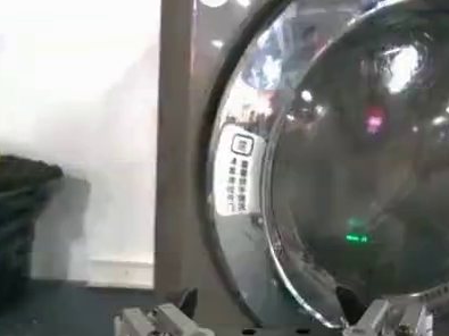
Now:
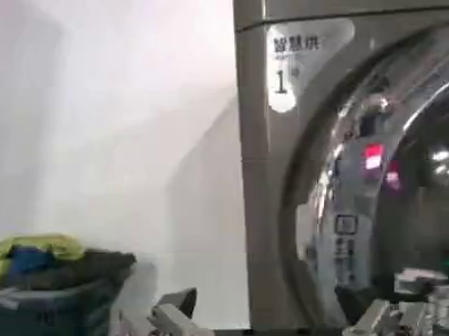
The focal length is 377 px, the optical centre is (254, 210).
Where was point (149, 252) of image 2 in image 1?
[79, 167]
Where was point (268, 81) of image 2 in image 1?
out of view
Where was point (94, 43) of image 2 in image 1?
out of view
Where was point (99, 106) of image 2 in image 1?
out of view
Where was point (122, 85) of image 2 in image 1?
out of view
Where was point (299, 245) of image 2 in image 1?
[211, 184]
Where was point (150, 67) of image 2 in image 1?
out of view
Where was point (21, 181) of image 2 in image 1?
out of view
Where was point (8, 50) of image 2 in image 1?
out of view
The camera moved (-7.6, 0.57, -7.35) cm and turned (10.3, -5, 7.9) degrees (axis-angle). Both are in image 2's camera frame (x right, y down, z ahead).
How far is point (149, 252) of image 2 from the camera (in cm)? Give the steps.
Match in image 1: (79, 167)
Lens distortion: small
With the camera's turn undone = (79, 167) rotated by (-10.3, 5, -7.9) degrees = (118, 257)
Parallax in x = 118 - 149 = -31 px
Pixels from centre = 118 - 254 = -136 px
Depth = (focal length * move right - pixels from centre * move ahead) / parallax = (377 * (-7.6) - (-136) * (-7.35)) / (-31) = (-2865.2 - 999.6) / (-31) = -3864.8 / (-31) = 124.7 cm
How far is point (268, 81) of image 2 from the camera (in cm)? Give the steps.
Match in image 1: out of view, so can't triangulate
Depth ~ 51.9 cm
